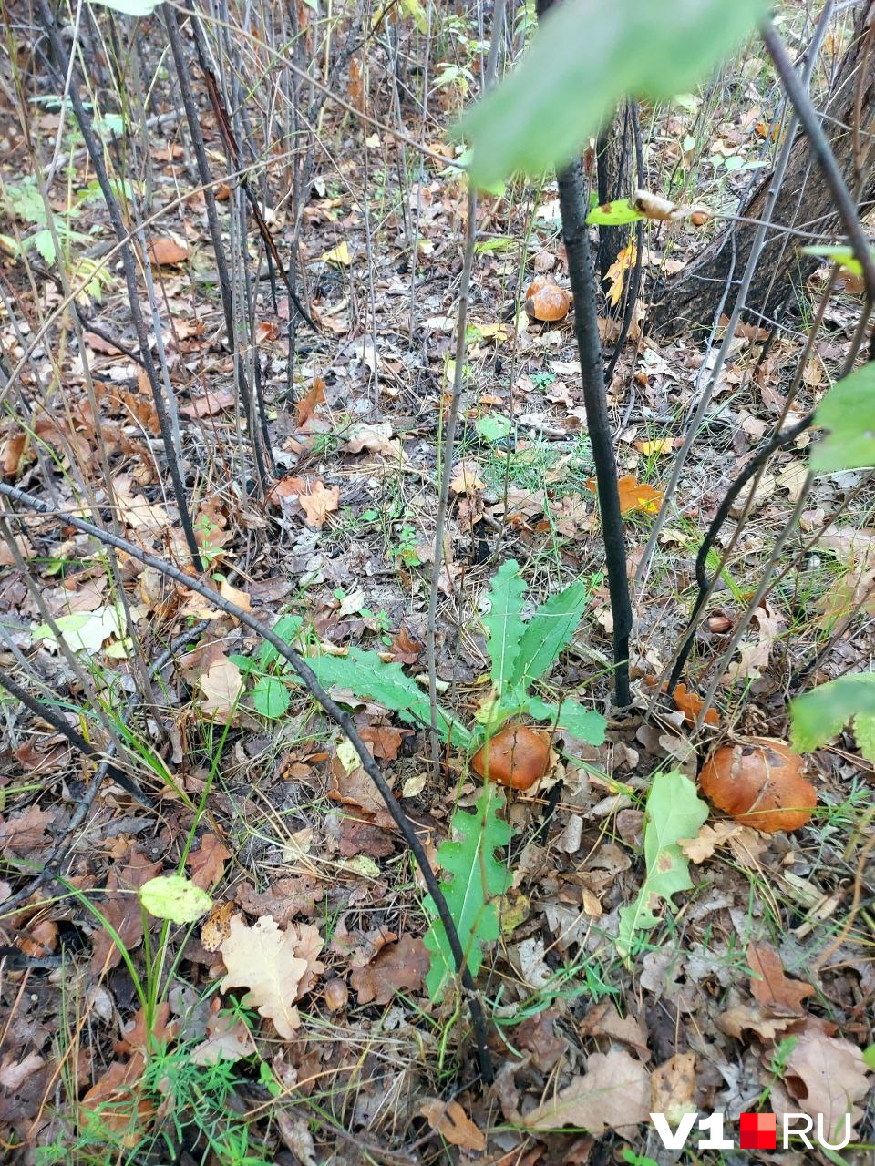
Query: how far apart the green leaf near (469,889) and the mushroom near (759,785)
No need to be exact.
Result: roughly 24 centimeters
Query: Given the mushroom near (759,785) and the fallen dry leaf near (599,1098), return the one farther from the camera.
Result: the mushroom
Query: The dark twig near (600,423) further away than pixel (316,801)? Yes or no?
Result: no
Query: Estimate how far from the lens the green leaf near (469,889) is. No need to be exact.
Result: roughly 58 centimeters
